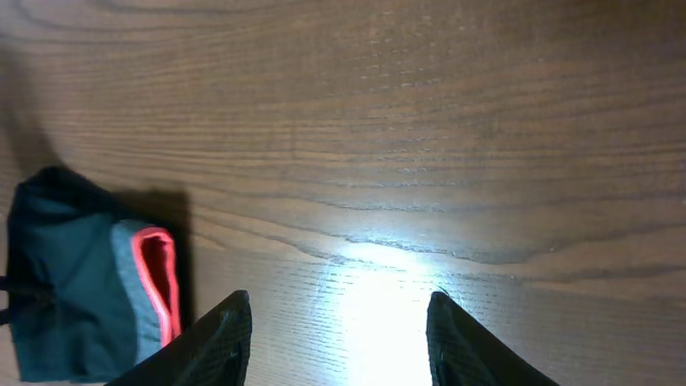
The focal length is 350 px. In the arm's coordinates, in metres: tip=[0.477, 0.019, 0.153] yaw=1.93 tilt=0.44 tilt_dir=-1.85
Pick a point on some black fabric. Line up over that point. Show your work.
Black fabric: at (72, 337)
Spot straight below the gripper: (423, 205)
Offset right in the image ≈ -0.368 m
Offset up in the image ≈ -0.174 m
Image right, in the arm's axes = (cos(yaw), sin(yaw)) = (cos(1.93), sin(1.93)) = (-0.352, 0.936)
Image up, in the arm's axes = (-sin(yaw), cos(yaw)) = (-0.936, -0.352)
Move = offset right · image right + offset up · image up = -0.368 · (-0.352, 0.936) + (-0.174) · (-0.936, -0.352) = (0.292, -0.283) m
New position = tip + move = (0.477, 0.019) + (0.292, -0.283) = (0.769, -0.264) m
Distance to move = √(0.292² + (-0.283)²) = 0.407 m
Lined up already (within 0.02 m)? 0.407 ≥ 0.02, so no
